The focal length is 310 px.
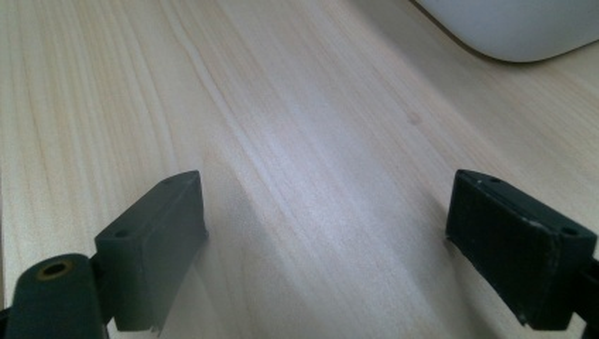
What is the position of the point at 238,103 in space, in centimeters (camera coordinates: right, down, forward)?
(-2.5, -2.7, 12.8)

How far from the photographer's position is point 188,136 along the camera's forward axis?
12.1 cm

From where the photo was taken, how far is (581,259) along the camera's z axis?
0.176ft

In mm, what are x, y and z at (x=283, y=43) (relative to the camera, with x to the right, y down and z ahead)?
(-8, -60, 146)

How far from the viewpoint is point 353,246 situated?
9.9cm

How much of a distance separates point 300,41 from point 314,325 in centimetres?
12.1

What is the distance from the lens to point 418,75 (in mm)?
134

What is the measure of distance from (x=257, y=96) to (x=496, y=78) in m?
0.104

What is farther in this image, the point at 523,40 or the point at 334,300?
the point at 523,40

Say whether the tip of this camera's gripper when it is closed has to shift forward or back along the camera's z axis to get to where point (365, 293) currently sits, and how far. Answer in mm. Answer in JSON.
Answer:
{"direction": "back", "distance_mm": 21}

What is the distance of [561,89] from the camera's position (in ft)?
0.422

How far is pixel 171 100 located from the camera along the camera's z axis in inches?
5.13

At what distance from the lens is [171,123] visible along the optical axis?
12.5 cm

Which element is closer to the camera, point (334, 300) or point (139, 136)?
point (334, 300)

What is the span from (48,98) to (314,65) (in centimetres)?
11.8

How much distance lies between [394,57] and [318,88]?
4.0 centimetres

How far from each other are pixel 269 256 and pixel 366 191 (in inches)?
1.58

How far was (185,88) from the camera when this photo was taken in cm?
13.4

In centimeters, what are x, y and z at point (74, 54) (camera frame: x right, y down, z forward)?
(-10.8, -5.5, 14.7)

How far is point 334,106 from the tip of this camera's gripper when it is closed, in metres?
0.036

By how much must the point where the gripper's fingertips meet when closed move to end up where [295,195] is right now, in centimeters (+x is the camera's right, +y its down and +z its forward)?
(-1.0, 0.3, -0.4)

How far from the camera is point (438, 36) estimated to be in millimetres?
146

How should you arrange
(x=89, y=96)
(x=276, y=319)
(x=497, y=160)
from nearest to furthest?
(x=276, y=319) < (x=497, y=160) < (x=89, y=96)

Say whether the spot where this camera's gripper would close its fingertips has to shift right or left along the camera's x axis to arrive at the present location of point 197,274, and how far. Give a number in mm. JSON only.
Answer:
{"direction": "left", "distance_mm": 41}

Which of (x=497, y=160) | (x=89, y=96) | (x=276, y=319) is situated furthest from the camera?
(x=89, y=96)

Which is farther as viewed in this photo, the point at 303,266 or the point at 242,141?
the point at 242,141

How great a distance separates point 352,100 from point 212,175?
0.064 m
